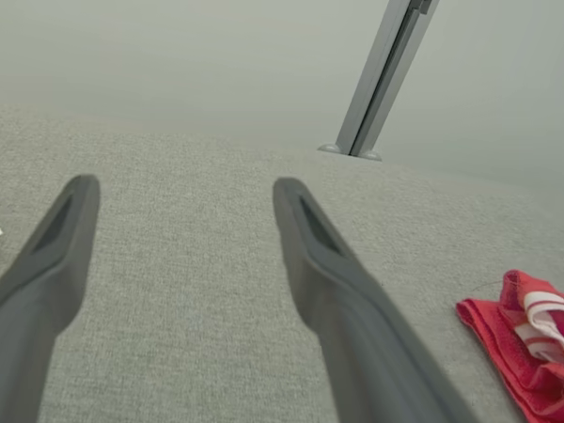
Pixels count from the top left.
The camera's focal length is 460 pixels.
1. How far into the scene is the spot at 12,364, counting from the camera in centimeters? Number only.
6.1
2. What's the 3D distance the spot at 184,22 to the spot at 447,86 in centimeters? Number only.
41.5
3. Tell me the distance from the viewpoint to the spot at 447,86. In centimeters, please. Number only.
74.1
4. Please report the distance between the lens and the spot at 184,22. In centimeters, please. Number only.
62.7
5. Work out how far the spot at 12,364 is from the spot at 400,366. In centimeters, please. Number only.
5.4
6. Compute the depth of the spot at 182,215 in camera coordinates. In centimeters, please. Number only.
30.2
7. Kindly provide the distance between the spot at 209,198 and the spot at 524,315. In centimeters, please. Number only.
19.9
